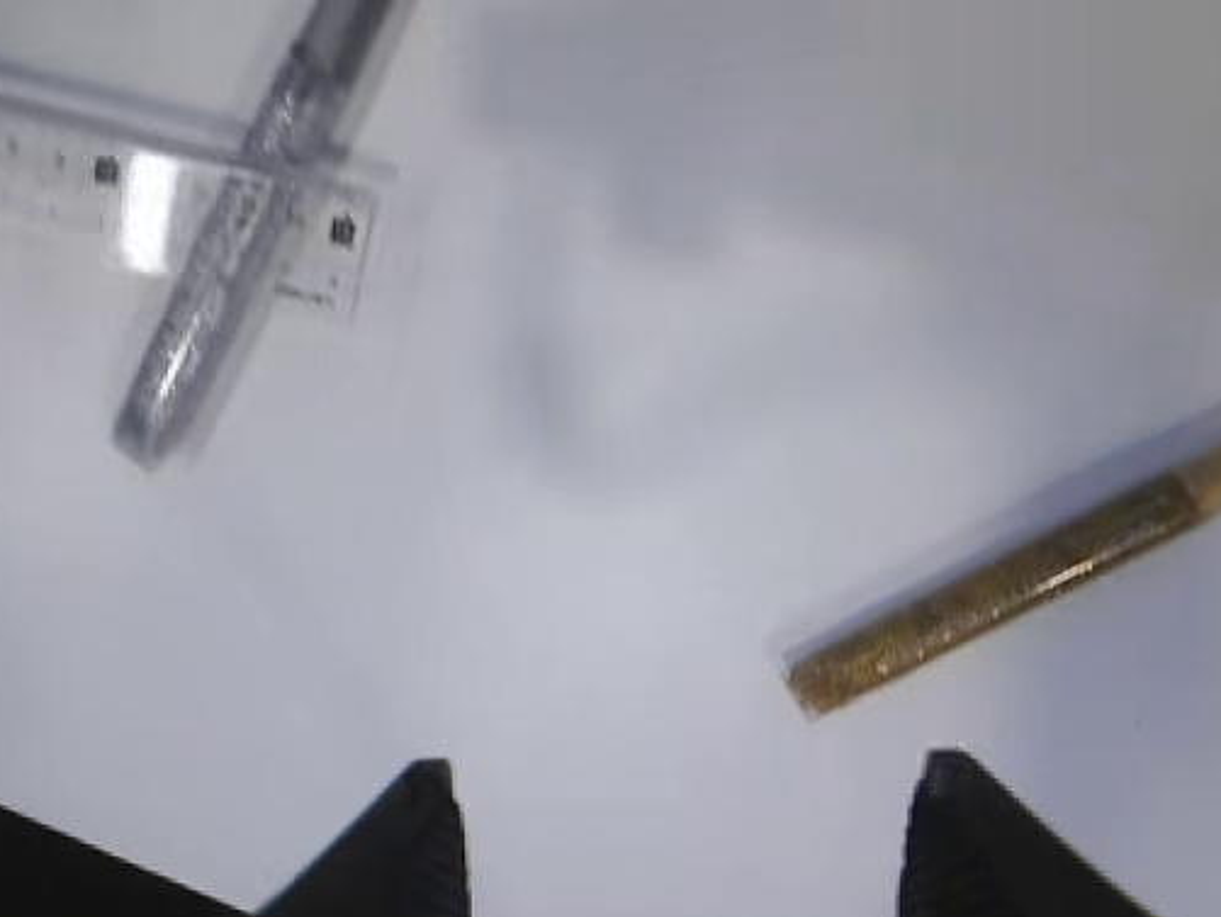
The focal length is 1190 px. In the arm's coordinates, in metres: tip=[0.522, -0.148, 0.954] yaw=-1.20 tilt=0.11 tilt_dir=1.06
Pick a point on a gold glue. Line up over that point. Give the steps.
Gold glue: at (1061, 555)
Going straight down, the gripper lands at: (714, 418)
Error right in the image ≈ 0.077 m
Error up in the image ≈ -0.027 m
Image right, in the arm's axes = (cos(yaw), sin(yaw)) = (cos(-1.20), sin(-1.20)) = (0.362, -0.932)
Image up, in the arm's axes = (-sin(yaw), cos(yaw)) = (0.932, 0.362)
Move = error right × image right + error up × image up = 0.077 × (0.362, -0.932) + (-0.027) × (0.932, 0.362) = (0.003, -0.082) m
Target = tip + move = (0.522, -0.148) + (0.003, -0.082) = (0.525, -0.230) m
Distance to move = √(0.003² + (-0.082)²) = 0.082 m
Lined up already (within 0.02 m)? 0.082 ≥ 0.02, so no
